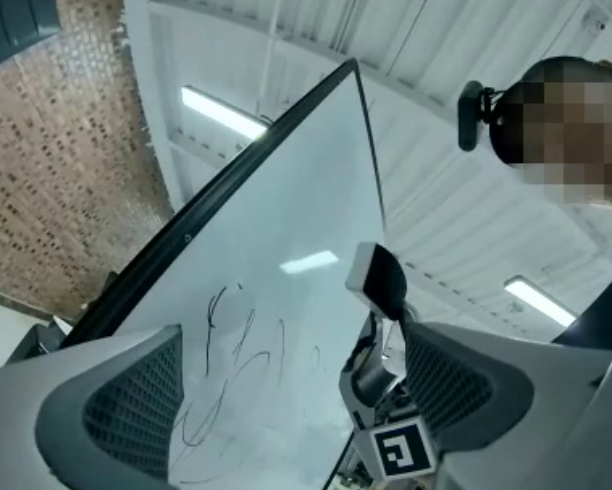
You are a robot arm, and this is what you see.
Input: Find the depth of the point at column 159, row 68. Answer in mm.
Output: 1823 mm
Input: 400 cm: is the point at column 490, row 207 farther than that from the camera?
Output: no
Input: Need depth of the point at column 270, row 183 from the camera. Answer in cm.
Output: 25.5 cm
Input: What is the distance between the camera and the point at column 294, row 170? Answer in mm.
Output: 288 mm
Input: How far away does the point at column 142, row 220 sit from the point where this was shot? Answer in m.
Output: 3.020 m
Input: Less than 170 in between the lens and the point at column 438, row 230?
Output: yes
